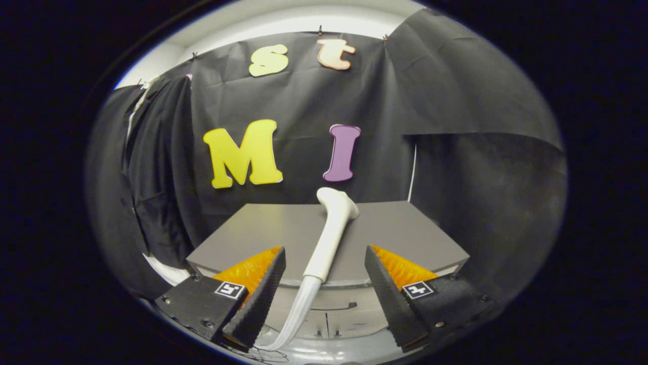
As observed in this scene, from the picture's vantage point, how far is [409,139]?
60.3 cm

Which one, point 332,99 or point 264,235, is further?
point 332,99

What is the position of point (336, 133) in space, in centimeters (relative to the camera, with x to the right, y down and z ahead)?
(3.2, -24.7, 65.2)

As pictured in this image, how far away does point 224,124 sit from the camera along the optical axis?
54.0cm

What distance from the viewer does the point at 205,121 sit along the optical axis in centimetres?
50.6

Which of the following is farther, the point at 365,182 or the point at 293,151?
the point at 365,182

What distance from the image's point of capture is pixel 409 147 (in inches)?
24.16

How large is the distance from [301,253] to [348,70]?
79.5 cm

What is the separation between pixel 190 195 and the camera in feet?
1.825

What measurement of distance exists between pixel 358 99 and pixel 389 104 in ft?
0.457

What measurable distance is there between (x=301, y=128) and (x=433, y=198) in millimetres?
619

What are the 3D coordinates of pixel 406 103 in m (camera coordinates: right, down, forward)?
(0.313, -0.374, 0.518)

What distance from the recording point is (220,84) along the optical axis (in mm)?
473

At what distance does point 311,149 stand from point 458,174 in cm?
57.3

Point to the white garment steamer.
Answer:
[329,233]

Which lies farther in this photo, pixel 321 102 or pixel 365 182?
pixel 365 182

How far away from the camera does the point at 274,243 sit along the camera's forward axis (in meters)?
0.254

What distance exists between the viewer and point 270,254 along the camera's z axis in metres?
0.125
